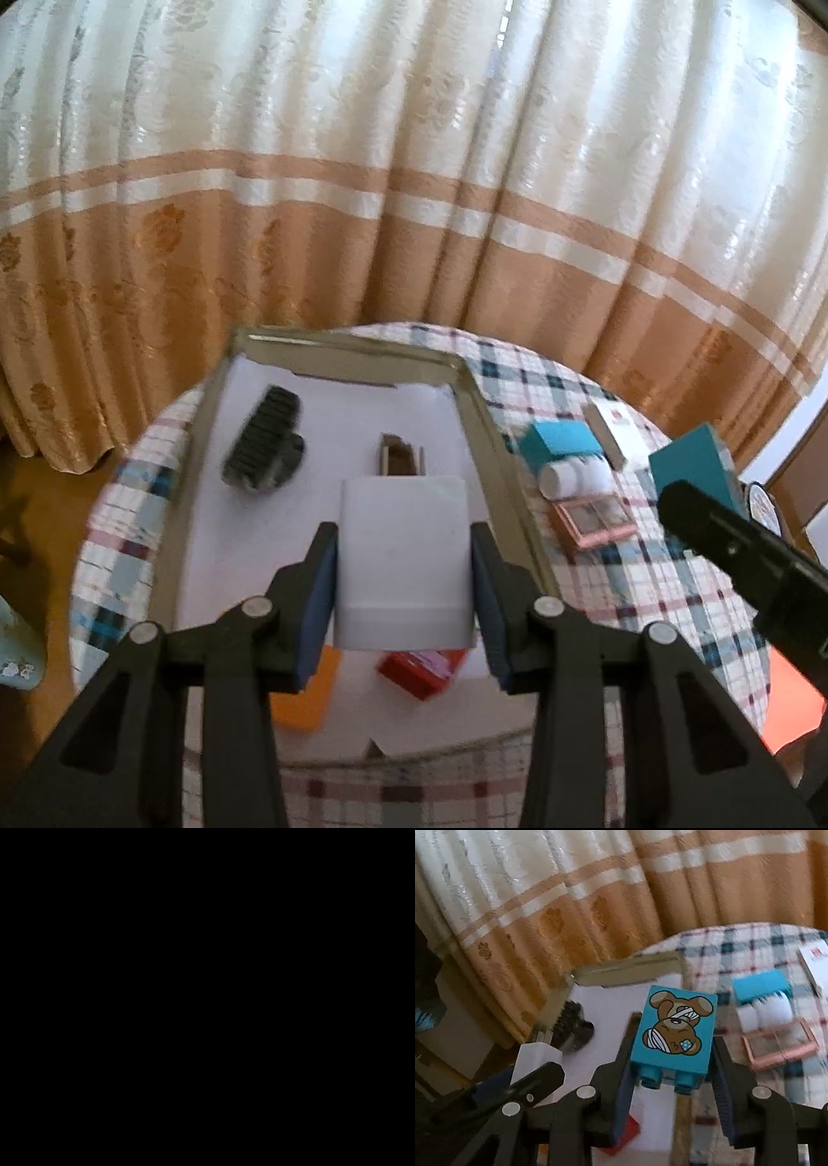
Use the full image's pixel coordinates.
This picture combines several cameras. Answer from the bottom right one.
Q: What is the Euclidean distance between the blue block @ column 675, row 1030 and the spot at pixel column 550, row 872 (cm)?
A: Approx. 65.3 centimetres.
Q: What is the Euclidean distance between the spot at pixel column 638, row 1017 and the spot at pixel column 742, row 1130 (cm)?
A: Approx. 24.8 centimetres.
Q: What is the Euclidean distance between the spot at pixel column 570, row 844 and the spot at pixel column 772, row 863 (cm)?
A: Approx. 40.7 centimetres.
